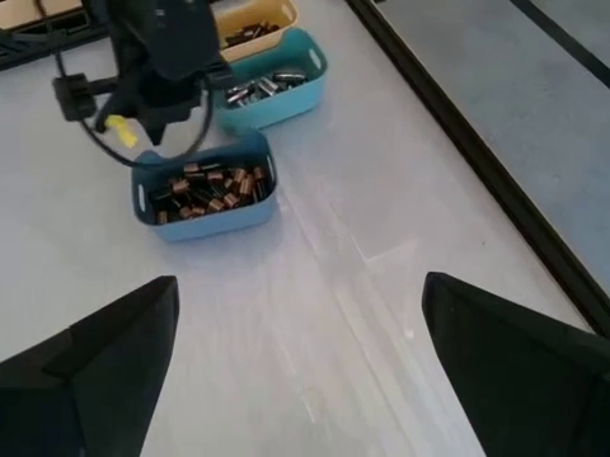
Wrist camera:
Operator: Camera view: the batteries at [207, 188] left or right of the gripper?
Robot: Should be left.
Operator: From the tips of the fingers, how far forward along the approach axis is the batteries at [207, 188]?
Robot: About 37.8 centimetres, forward only.
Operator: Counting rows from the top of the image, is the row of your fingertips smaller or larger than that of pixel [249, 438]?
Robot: The row number is smaller for the fingertips.
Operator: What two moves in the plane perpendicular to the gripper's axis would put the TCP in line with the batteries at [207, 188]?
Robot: It's 7.4 centimetres to the left and 7.3 centimetres down.
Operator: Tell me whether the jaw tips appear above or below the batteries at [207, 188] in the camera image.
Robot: The jaw tips appear below the batteries at [207, 188] in the camera image.
